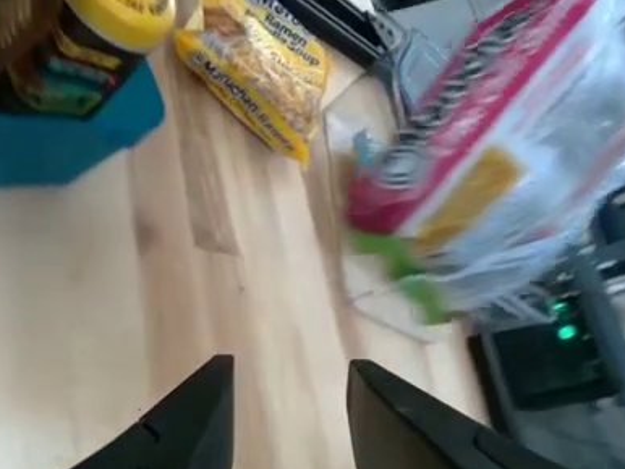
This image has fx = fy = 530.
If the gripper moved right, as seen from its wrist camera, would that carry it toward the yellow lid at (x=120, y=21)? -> no
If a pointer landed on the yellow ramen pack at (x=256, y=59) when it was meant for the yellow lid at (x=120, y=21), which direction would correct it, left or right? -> left
